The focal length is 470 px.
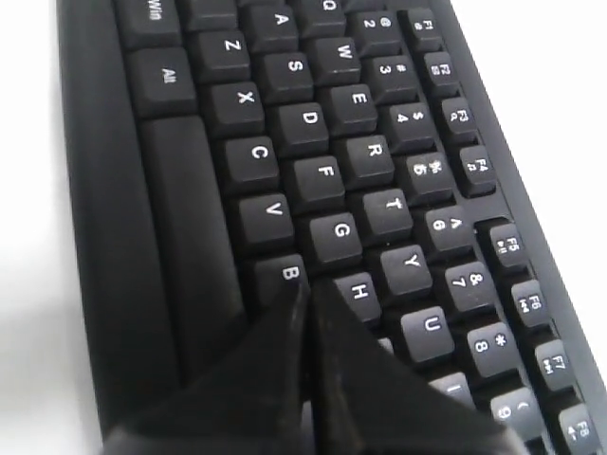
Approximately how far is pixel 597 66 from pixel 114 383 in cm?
25.1

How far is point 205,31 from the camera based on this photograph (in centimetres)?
15.2

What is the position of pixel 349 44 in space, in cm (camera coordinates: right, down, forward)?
(1.6, -5.8, 16.5)

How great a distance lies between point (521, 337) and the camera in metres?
0.146

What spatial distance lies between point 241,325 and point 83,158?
0.065 meters

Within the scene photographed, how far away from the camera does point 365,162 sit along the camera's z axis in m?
0.151

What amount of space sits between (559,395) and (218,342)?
0.343 ft

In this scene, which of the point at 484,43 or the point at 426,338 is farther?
the point at 484,43

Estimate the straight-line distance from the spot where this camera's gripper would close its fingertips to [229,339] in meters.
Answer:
0.021

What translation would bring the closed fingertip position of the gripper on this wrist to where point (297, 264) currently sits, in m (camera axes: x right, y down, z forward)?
(-0.003, -0.018, 0.014)

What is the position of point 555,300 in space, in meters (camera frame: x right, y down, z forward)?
(0.083, 0.030, 0.155)

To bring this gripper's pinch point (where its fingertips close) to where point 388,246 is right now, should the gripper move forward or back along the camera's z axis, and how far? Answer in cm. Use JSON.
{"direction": "forward", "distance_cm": 2.5}

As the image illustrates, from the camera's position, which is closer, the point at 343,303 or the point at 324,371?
the point at 324,371

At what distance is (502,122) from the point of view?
0.202 metres

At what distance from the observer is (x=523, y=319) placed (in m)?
0.146

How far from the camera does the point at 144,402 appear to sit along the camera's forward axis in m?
0.117

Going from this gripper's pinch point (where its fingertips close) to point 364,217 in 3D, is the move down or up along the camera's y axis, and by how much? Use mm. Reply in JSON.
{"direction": "up", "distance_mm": 31}

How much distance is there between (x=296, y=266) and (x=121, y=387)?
54 millimetres

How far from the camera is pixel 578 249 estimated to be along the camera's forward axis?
0.635 feet

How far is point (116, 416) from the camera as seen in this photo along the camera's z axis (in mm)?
117

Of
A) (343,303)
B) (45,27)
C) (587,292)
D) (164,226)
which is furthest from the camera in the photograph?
(587,292)

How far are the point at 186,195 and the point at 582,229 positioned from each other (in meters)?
0.164

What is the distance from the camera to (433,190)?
0.154 m

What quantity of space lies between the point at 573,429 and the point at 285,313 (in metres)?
0.104

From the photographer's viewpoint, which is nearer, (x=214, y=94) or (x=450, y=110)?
(x=214, y=94)

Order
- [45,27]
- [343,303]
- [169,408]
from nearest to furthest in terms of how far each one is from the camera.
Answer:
1. [169,408]
2. [343,303]
3. [45,27]

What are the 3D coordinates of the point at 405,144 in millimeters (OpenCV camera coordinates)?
(35, -22, 158)
